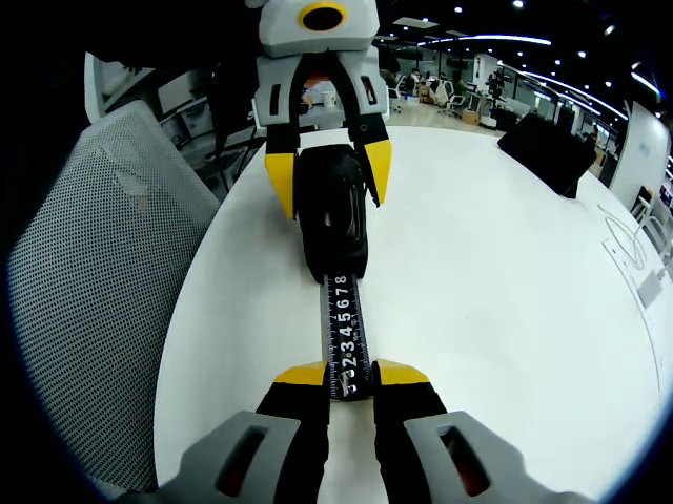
**Tell me how wide the black tape measure located at (349, 364) is.**
Approximately 0.9 inches.

**Where along the depth axis is the black tape measure located at (349, 364), counting from the camera?**
Approximately 4.6 inches.

